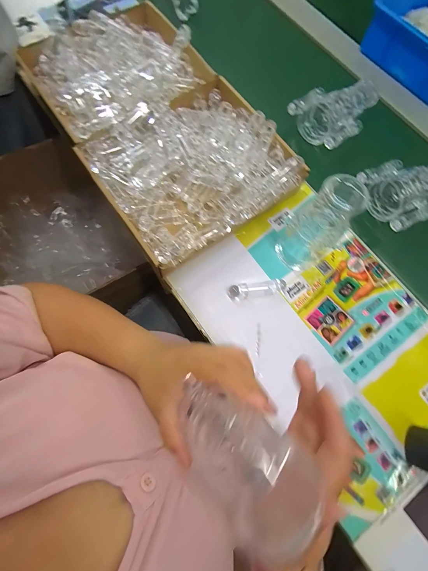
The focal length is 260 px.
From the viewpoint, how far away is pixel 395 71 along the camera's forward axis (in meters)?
0.616

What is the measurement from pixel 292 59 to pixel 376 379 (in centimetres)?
81.8

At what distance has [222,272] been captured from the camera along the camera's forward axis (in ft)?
1.522

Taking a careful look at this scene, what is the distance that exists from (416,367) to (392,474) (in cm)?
16.2

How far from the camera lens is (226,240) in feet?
1.552

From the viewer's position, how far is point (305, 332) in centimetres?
43.2

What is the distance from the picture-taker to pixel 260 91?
79.6 cm

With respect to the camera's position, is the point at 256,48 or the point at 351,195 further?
the point at 256,48

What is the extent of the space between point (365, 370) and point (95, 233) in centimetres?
79.9

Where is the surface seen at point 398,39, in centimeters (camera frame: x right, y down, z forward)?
(40.5, -53.9, 57.8)

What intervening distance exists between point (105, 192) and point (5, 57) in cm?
40.6

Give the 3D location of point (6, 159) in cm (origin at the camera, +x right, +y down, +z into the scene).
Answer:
(-49.7, -30.1, 63.3)

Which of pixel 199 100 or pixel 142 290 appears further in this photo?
pixel 142 290

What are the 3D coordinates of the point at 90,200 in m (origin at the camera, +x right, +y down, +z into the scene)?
(-0.402, -0.279, 0.862)

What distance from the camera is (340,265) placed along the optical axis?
0.472m

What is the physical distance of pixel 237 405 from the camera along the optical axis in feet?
0.679

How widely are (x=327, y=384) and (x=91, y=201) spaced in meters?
0.853

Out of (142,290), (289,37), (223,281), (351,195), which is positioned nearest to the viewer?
(351,195)

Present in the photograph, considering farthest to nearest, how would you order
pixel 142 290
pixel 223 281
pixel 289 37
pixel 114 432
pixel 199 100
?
pixel 289 37, pixel 142 290, pixel 199 100, pixel 223 281, pixel 114 432

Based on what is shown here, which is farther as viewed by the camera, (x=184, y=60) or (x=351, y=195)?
(x=184, y=60)

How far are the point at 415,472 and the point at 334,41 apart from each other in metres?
1.191

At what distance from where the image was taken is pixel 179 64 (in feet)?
1.744

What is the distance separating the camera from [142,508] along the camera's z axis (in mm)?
225
